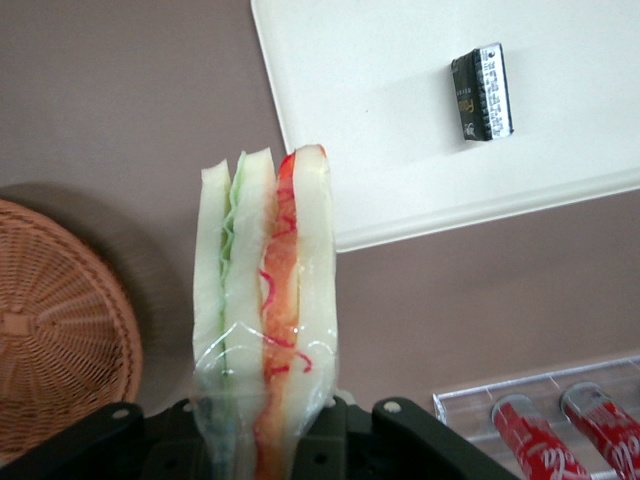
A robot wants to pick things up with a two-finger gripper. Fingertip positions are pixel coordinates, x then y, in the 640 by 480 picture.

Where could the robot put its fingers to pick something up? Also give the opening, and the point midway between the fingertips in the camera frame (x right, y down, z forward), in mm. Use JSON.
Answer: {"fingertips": [[475, 148], [481, 40]], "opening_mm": 90, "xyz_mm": [138, -132, 342]}

